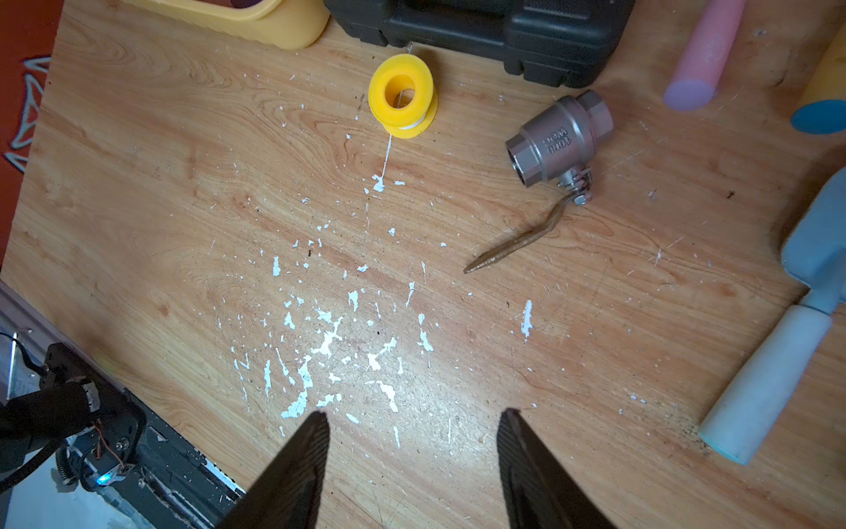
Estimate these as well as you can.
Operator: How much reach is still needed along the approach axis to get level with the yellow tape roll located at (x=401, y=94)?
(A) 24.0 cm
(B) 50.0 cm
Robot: A
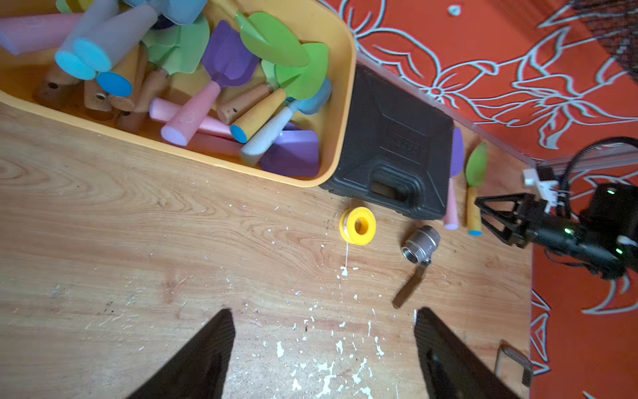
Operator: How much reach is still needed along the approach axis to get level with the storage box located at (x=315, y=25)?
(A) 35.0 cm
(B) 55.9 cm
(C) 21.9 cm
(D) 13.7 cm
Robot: A
